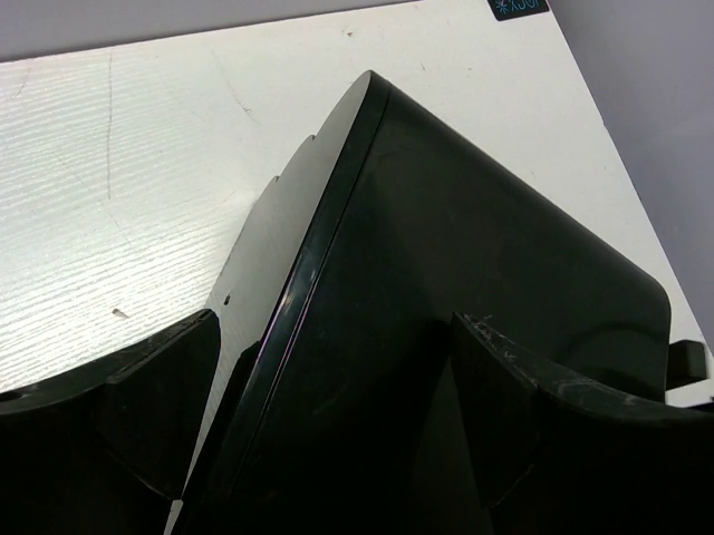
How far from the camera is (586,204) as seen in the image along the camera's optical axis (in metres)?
0.504

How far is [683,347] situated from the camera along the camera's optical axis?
230 mm

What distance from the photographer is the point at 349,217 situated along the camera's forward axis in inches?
5.39

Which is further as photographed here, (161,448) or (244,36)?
(244,36)

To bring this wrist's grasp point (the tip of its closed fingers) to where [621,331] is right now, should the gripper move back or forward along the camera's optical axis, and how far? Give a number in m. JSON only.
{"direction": "forward", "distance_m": 0.037}

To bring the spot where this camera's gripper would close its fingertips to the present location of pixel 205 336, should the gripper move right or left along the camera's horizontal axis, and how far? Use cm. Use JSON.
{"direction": "left", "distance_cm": 3.9}

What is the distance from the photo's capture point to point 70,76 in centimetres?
27.9

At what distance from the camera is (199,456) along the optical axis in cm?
11.7

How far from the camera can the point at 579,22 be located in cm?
57.9

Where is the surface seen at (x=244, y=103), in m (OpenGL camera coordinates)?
(-0.079, 0.128, -0.332)

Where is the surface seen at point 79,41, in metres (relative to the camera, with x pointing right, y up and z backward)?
(-0.175, 0.150, -0.282)

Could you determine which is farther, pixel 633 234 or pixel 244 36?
pixel 633 234

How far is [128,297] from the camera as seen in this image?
27.2cm

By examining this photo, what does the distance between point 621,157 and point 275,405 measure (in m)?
0.658

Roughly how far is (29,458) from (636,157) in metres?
0.710

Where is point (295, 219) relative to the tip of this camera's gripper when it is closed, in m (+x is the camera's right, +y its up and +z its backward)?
(-0.013, 0.035, -0.005)

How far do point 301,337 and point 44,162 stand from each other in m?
0.238

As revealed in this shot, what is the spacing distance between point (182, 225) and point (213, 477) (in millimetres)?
217

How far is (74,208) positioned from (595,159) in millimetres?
545

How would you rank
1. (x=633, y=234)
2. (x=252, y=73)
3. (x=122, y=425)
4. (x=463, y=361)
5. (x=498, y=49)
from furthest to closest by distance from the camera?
(x=633, y=234) → (x=498, y=49) → (x=252, y=73) → (x=463, y=361) → (x=122, y=425)

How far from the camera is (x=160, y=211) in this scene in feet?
0.951

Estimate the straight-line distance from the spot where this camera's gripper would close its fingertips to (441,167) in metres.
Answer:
0.067

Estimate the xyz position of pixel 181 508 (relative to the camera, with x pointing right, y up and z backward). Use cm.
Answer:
(-4.2, -6.0, -11.0)

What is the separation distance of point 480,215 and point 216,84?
0.817 ft

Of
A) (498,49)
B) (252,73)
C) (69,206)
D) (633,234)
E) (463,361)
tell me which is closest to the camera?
(463,361)

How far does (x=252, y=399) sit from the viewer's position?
0.117 m

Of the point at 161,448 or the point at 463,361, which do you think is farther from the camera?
the point at 463,361
